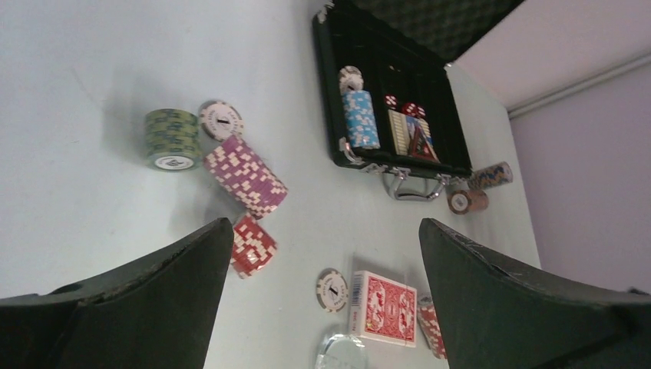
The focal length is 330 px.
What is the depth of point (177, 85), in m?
0.285
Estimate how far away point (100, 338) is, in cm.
6.4
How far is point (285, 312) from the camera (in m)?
0.294
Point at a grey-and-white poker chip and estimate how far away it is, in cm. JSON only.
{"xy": [331, 284], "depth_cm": 33.3}
